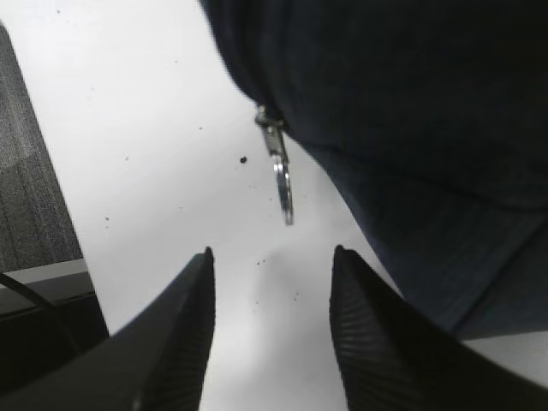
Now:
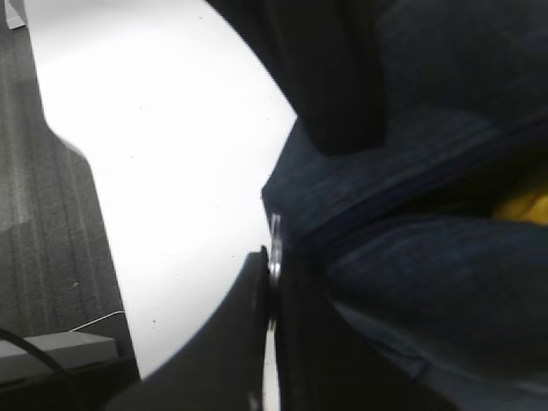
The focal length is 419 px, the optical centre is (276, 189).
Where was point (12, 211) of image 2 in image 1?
[16, 145]
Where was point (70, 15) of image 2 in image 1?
out of view
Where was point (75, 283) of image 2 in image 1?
hidden
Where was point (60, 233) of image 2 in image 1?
hidden
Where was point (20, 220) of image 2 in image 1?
[26, 154]
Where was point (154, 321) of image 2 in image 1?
[107, 219]
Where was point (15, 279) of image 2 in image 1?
[31, 213]
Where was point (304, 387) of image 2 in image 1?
on the gripper
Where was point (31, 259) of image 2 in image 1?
[43, 192]
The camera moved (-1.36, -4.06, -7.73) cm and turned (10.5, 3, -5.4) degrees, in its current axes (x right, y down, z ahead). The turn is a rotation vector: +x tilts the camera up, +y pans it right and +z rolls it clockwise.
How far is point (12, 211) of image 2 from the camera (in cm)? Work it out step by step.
Match in image 1: (16, 145)
Lens distortion: small
Without the rotation = (16, 145) rotated by (-10.5, -3, 5.4) degrees = (-11, 196)
Disparity in x = -11 - 12 = -23 px
Pixels from centre = -11 - 276 = -287 px
Depth = (focal length * move right - pixels from centre * move ahead) / disparity = (419 * (-1.36) - (-287) * (-7.73)) / (-23) = (-569.84 - 2218.51) / (-23) = -2788.35 / (-23) = 121.2 cm
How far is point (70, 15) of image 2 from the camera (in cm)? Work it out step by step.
Match in image 1: out of view, so can't triangulate
Estimated depth ≈ 40.5 cm
